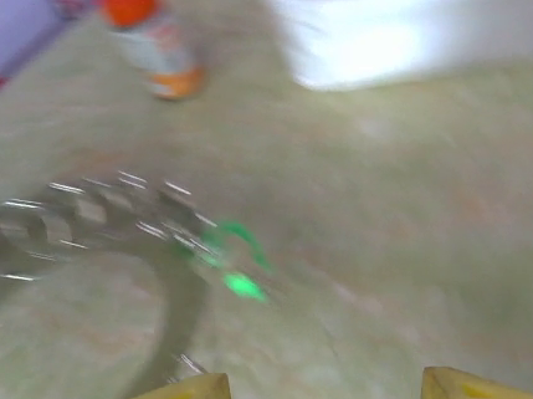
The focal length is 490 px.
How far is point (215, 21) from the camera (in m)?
0.559
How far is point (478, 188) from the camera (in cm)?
33.8
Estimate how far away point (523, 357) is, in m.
0.267
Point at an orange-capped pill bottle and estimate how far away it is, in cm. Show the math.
Location: (148, 32)
Opposite edges: (126, 54), (178, 23)
Apparent span = sqrt((178 - 126)**2 + (54 - 23)**2) = 61 px
Actual span ~ 5.6 cm
Depth = focal length * actual span / apparent span = 490 * 5.6 / 61 = 45.0 cm
